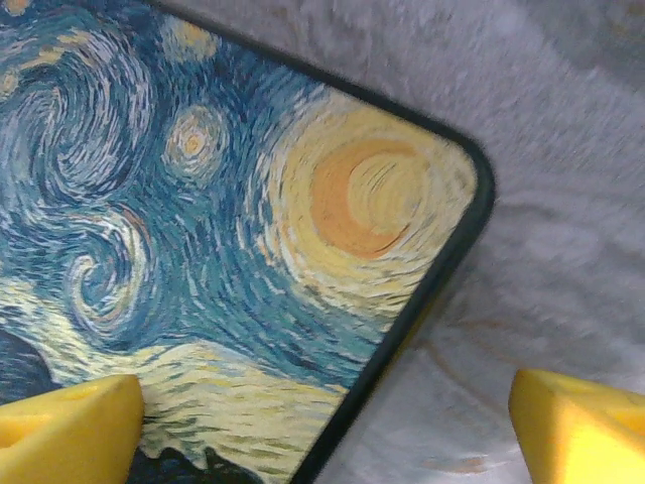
Between point <354, 66> and point <15, 404>, what's closest to the camera? Point <15, 404>
How far apart are point <614, 338> and point <48, 297> in real space, point to point? (Unit: millimeters) 181 millimetres
For the log: distance between point <595, 277> and point <165, 301>? (Unit: millimeters) 141 millimetres
What's the camera's distance to point <614, 338>? (Unit: millimeters) 133 millimetres
Need depth of point <48, 297> from the camera. (Unit: millimeters) 113 millimetres
Compute the norm of the vector from point <354, 66> to point <15, 404>. (Unit: millimeters) 175 millimetres
i need the depth for point <165, 301>
(Unit: millimeters) 101 millimetres
Is point <519, 379> located more distant from the camera compared to point <595, 277>? No
